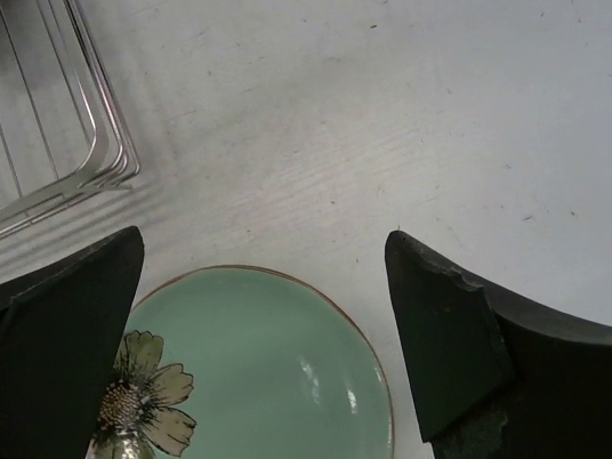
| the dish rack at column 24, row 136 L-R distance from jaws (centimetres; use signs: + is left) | +19.7 |
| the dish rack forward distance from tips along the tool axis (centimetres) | 17.0 |
